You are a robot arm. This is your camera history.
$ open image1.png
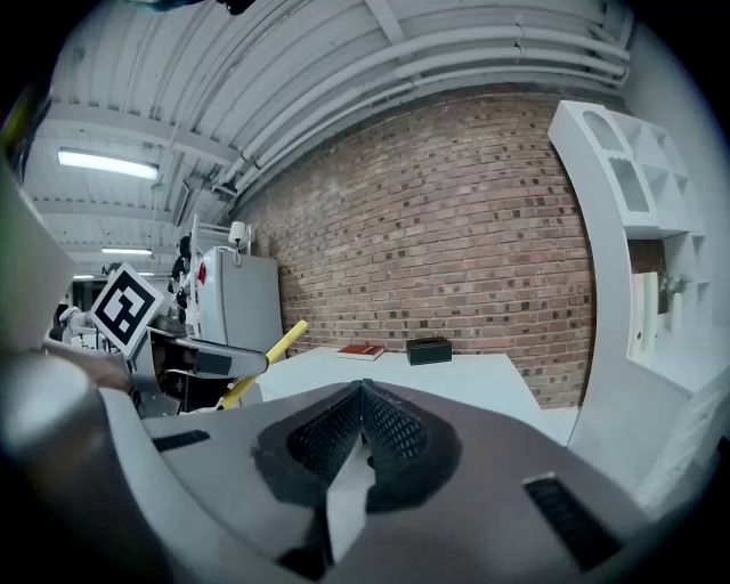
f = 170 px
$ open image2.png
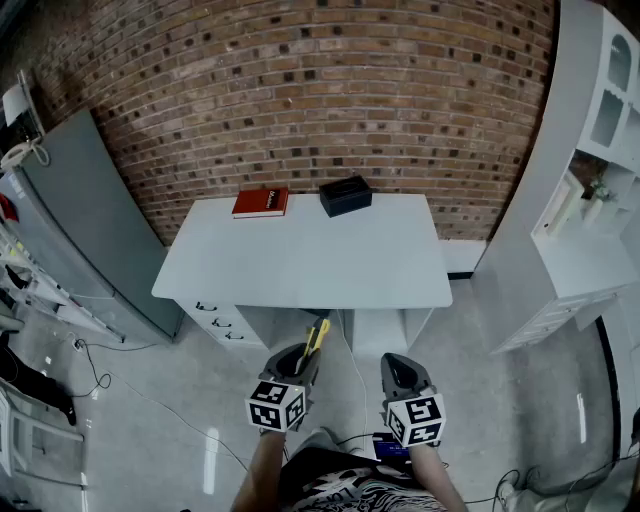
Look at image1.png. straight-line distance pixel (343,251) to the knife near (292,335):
0.992m
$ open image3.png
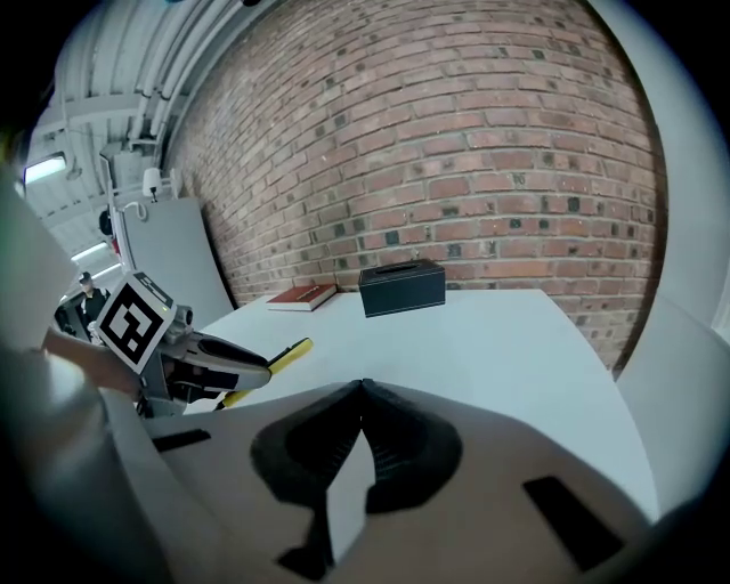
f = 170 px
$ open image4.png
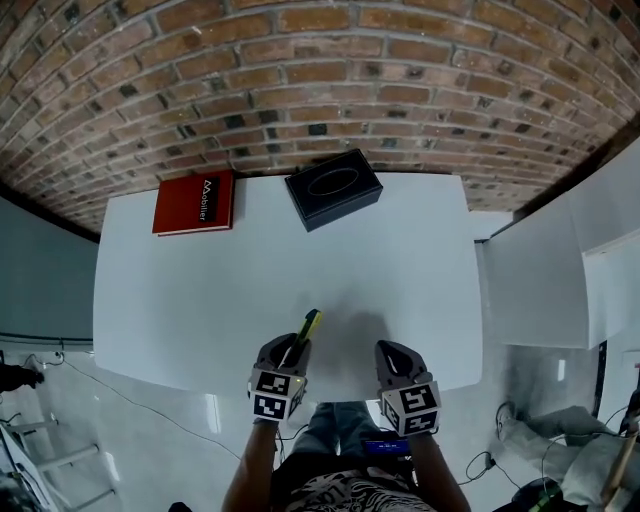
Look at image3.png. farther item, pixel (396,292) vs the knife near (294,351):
pixel (396,292)
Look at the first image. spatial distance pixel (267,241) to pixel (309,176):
0.751m
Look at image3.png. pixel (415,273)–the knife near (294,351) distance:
0.293m
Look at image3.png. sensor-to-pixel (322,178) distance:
0.501m
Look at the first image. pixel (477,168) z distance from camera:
0.728m
